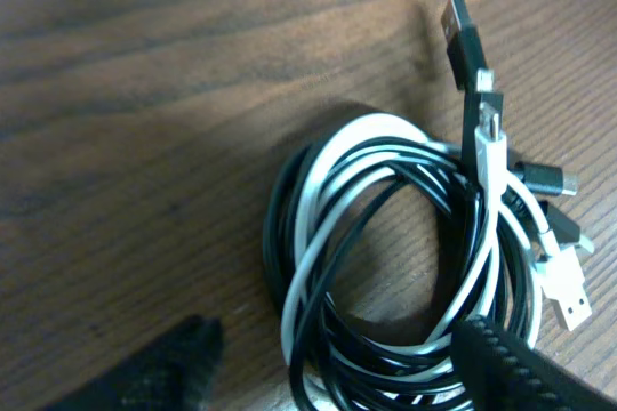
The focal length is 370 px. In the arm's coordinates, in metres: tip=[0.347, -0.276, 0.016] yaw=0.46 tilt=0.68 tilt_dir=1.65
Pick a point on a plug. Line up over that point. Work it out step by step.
Plug: pixel (558, 268)
Where the gripper would land: (331, 335)
Gap right in the image ~ 0.078 m
Gap up in the image ~ 0.018 m
Image right, in the arm's axes = (cos(yaw), sin(yaw)) = (cos(0.46), sin(0.46)) = (0.896, 0.444)
Image up, in the arm's axes = (-sin(yaw), cos(yaw)) = (-0.444, 0.896)
Move = gap right * image right + gap up * image up = 0.078 * (0.896, 0.444) + 0.018 * (-0.444, 0.896) = (0.062, 0.051) m
New position = tip + move = (0.347, -0.276) + (0.062, 0.051) = (0.409, -0.225) m
Length of the move = sqrt(0.062**2 + 0.051**2) = 0.080 m
Lined up to begin with (within 0.02 m)? 0.080 >= 0.02, so no
